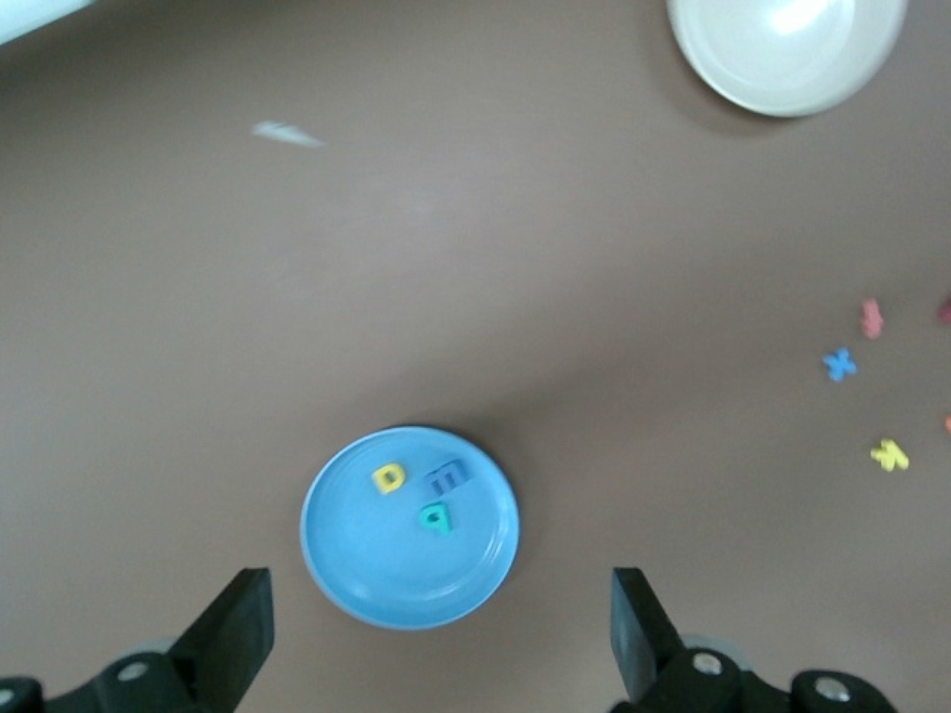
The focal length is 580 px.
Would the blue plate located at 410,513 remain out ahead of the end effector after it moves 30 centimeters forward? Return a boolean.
True
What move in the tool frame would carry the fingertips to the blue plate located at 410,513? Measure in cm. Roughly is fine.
Move 6 centimeters left, 11 centimeters down and 37 centimeters forward.
